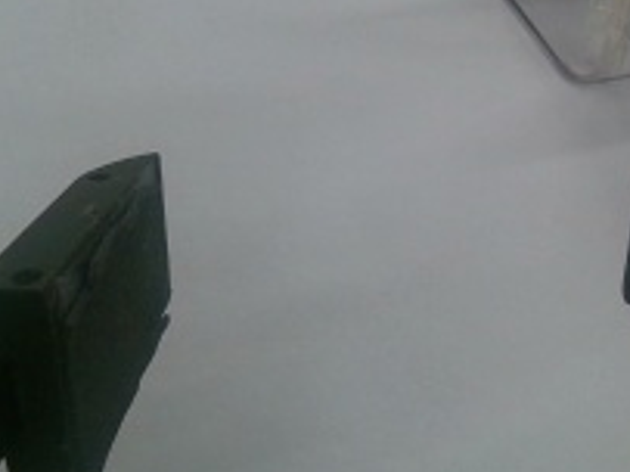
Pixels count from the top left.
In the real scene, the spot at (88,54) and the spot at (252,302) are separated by 8.5 centimeters, point to point.
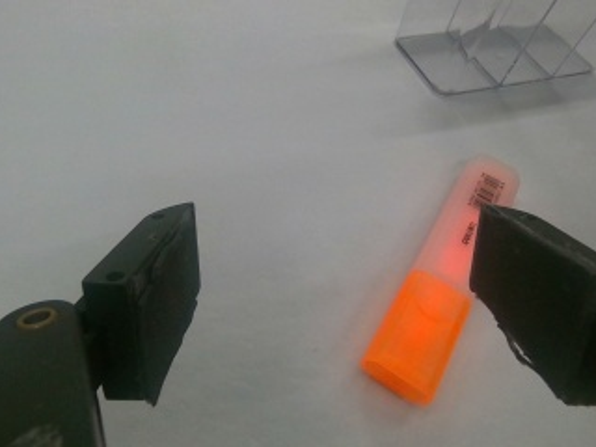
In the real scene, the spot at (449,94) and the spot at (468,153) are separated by 4.8 centimeters, point to point.
